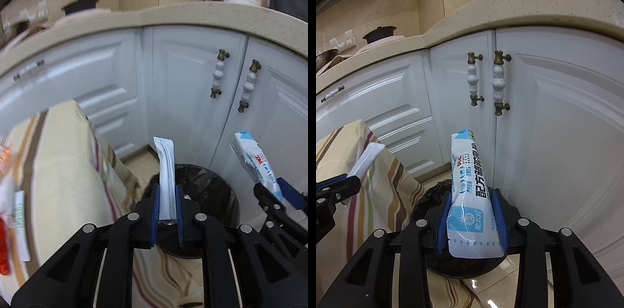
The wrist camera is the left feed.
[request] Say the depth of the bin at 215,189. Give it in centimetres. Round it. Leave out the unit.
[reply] 41
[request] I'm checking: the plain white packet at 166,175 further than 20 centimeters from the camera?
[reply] no
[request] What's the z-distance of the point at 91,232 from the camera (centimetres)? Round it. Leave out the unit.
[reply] 7
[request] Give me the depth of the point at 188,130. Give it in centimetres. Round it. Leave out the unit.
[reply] 48
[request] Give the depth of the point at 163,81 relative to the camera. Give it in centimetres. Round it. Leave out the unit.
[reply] 47
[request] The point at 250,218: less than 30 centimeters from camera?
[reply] no
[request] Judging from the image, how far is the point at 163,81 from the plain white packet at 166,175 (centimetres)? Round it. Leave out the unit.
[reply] 44
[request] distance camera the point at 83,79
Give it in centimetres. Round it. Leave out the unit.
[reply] 43
